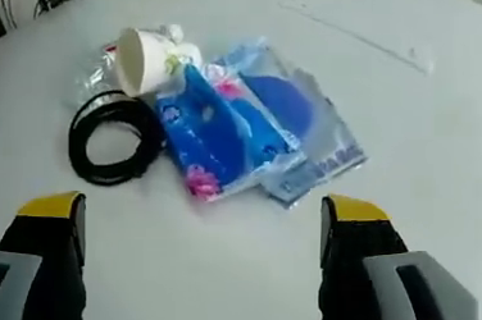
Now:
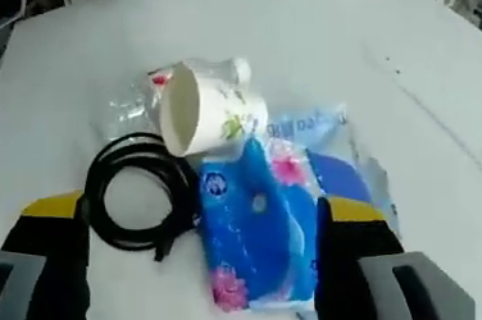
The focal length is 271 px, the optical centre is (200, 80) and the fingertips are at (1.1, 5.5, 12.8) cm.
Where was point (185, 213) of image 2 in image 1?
[152, 139]
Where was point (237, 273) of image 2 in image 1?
[205, 168]
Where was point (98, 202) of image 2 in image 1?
[80, 155]
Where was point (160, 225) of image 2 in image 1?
[134, 156]
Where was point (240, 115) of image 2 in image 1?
[176, 55]
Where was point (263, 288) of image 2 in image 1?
[230, 175]
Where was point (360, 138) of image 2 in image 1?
[285, 58]
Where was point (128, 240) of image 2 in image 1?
[110, 177]
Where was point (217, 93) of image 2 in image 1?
[154, 40]
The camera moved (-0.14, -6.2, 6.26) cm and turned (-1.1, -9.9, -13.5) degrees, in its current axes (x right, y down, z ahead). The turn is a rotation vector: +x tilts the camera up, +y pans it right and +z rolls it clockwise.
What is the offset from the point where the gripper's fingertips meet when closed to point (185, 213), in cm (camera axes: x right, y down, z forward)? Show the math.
Match in image 1: (152, 139)
Lens distortion: too large to triangulate
Depth by eye ≈ 20.2 cm
Right of the camera ≈ -1.2 cm
Down from the camera ≈ 10.9 cm
Offset = (right, down, depth) - fingertips = (-1.2, 10.9, 20.2) - (1.1, 5.5, 12.8) = (-2.3, 5.4, 7.4) cm
Between the fingers? no
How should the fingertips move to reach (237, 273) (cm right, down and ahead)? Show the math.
Match in image 1: (205, 168)
Lens distortion: too large to triangulate
Depth by eye ≈ 15.3 cm
Right of the camera ≈ 2.6 cm
Down from the camera ≈ 13.5 cm
Offset = (right, down, depth) - fingertips = (2.6, 13.5, 15.3) - (1.1, 5.5, 12.8) = (1.5, 8.0, 2.5) cm
Between the fingers? no
